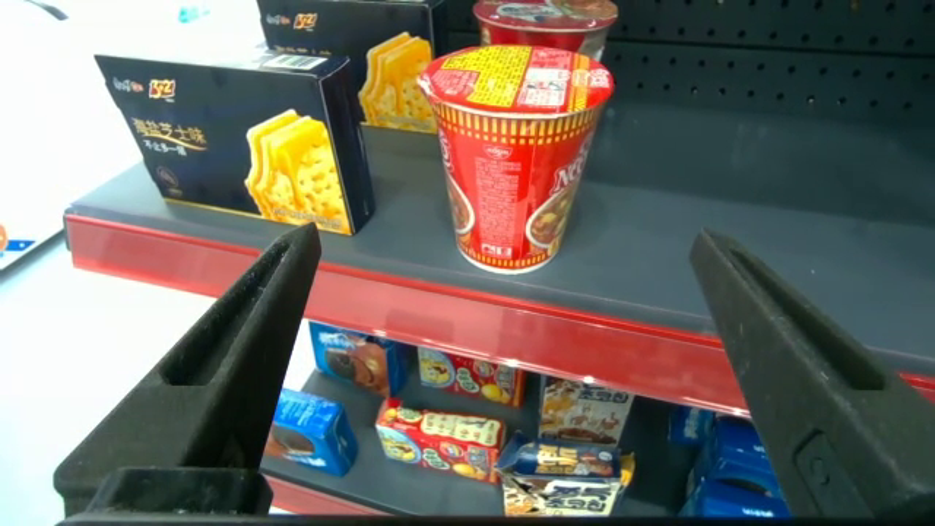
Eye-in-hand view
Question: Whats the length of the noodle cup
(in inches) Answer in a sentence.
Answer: That's around 4.5 inches.

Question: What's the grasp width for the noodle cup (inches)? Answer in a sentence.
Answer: My estimate is 2.8 inches.

